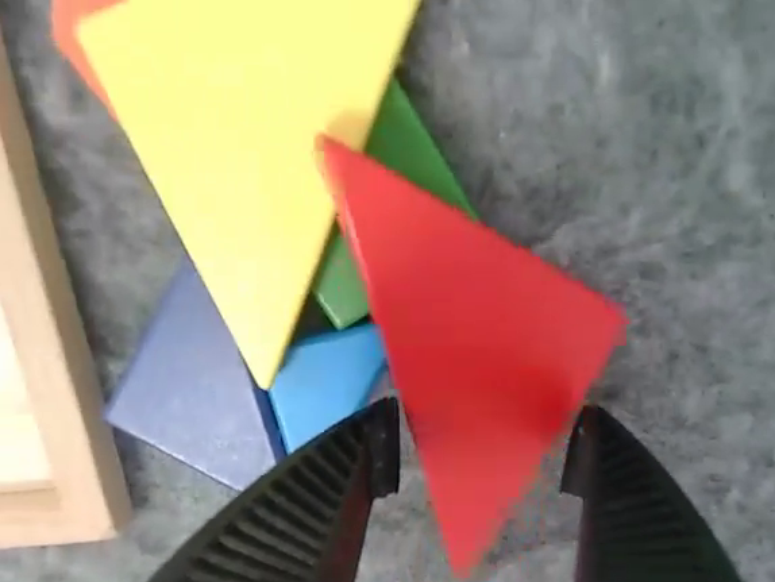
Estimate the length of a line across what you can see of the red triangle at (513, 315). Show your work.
Physical span ≈ 3.9 cm
Edges: (388, 356), (591, 290)
Apparent span = √((591 − 388)² + (356 − 290)²) = 213 px
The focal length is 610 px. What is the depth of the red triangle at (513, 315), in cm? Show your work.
Depth = focal length × physical span ÷ apparent span = 610 × 3.9 ÷ 213 = 11.2 cm
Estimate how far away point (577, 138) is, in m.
0.123
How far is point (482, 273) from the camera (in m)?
0.110
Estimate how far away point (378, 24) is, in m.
0.107
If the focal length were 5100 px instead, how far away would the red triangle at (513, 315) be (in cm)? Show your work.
Depth = focal length × physical span ÷ apparent span = 5100 × 3.9 ÷ 213 = 93.4 cm
